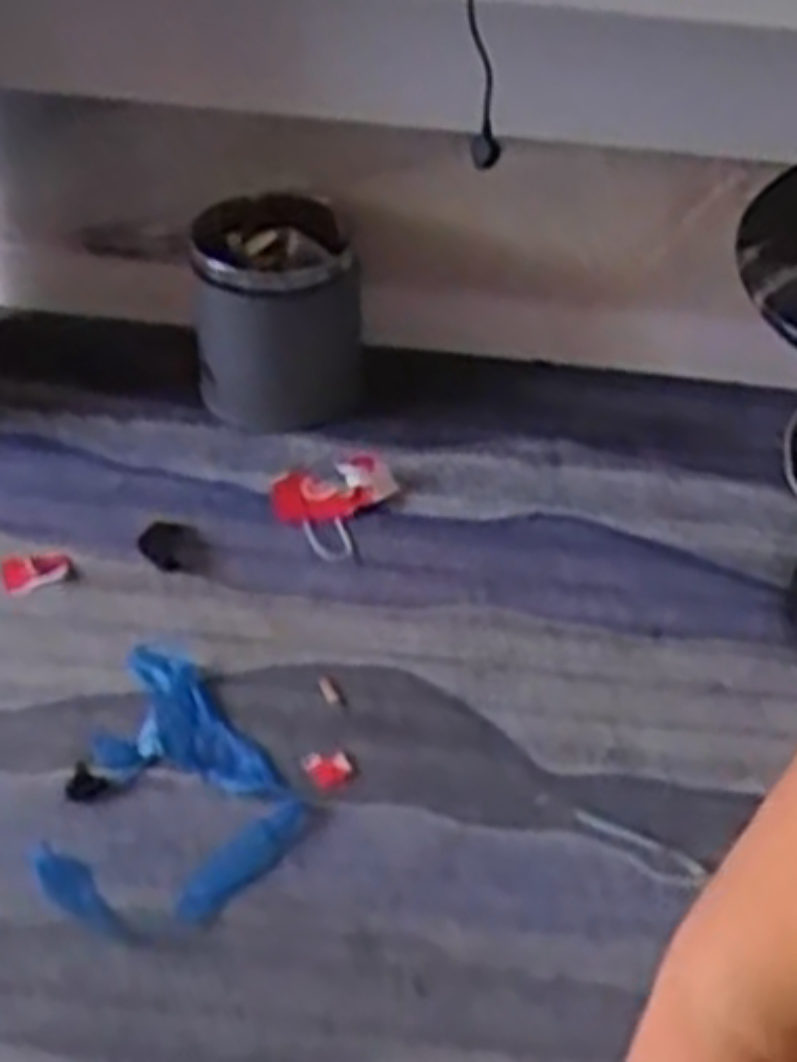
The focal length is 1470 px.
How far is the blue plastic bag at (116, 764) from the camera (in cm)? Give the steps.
Endpoints: (198, 666), (75, 918)
Real size ≈ 29.4 cm
Size in pixels = √((198 - 75)² + (918 - 666)²) = 280 px
Depth = focal length × real size / size in pixels = 1470 × 29.4 / 280 = 154.3 cm
